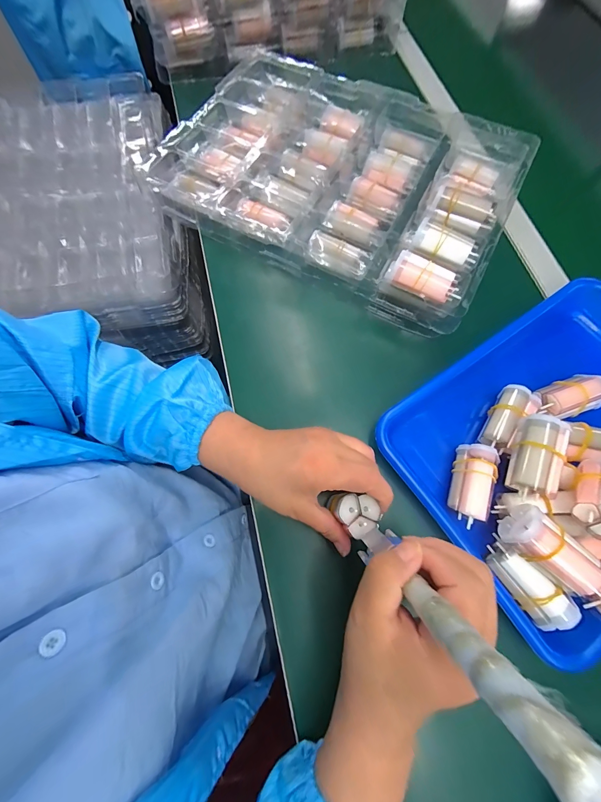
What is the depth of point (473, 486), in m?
0.273
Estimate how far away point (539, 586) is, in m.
0.246
